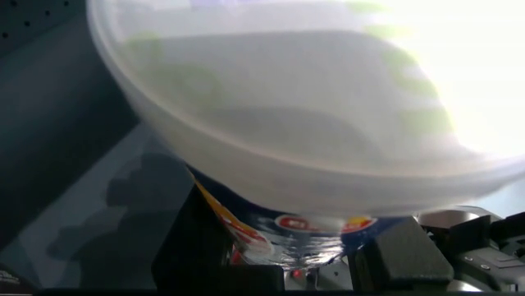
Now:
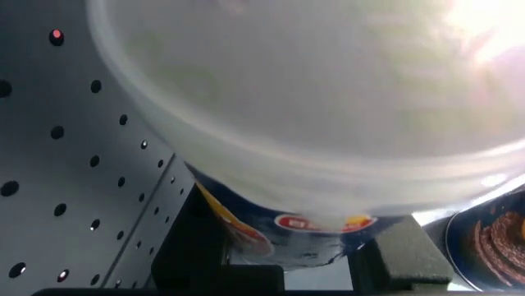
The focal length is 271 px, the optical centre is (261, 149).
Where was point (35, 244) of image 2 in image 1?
out of view
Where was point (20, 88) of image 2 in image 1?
out of view
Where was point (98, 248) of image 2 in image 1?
out of view
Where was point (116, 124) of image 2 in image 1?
out of view
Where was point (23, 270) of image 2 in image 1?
out of view
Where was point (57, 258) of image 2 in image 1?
out of view
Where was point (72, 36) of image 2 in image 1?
out of view
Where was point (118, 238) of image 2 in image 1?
out of view
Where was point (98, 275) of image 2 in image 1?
out of view
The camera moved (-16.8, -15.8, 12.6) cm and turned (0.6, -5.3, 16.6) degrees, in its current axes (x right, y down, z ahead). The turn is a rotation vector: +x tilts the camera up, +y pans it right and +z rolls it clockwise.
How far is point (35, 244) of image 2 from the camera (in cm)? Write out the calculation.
Same point in image 1: out of view, so can't triangulate
Depth ≈ 10.3 cm
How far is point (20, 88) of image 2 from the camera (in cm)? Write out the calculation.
Same point in image 1: out of view, so can't triangulate
Depth ≈ 8.5 cm
